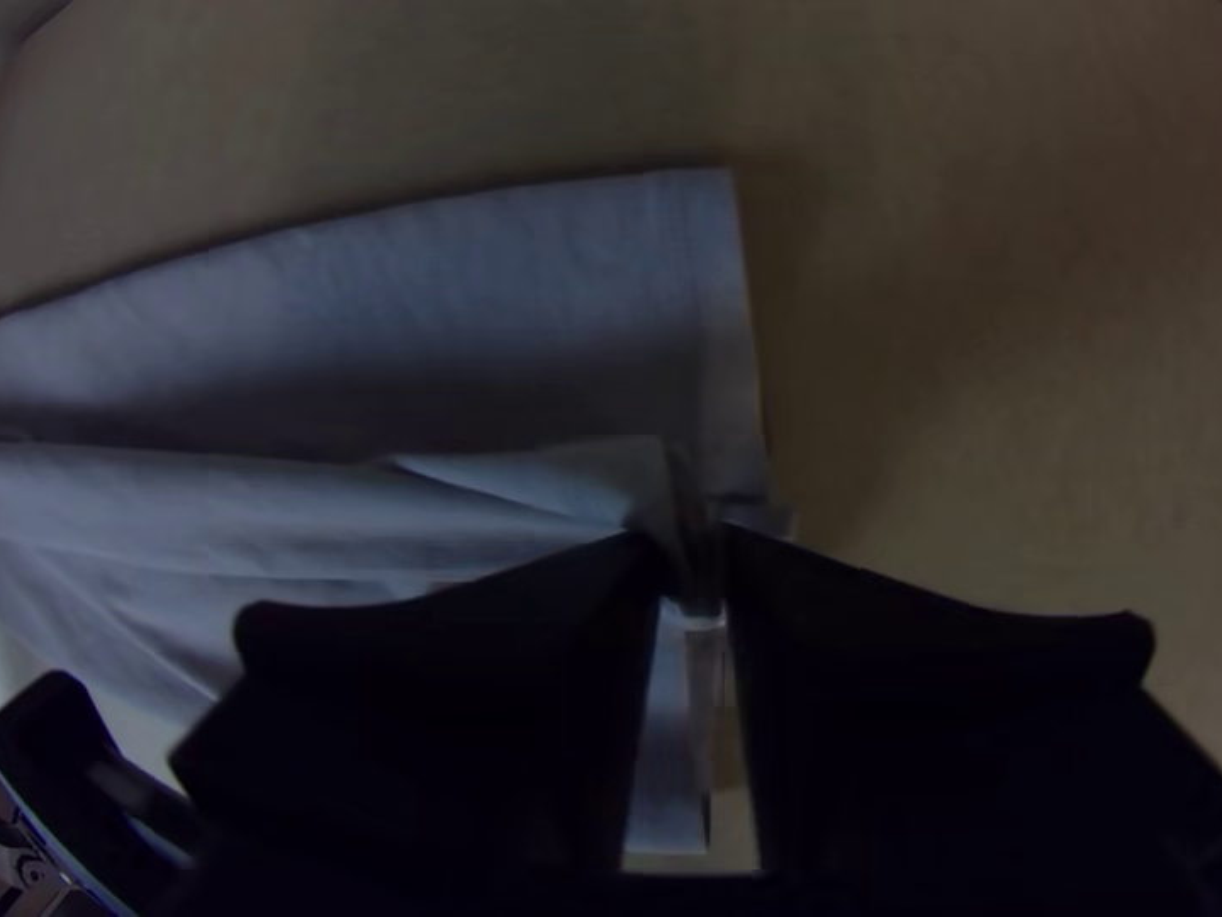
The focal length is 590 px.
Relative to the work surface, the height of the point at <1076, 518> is 0.0 cm.
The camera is 14.4 cm above the work surface.
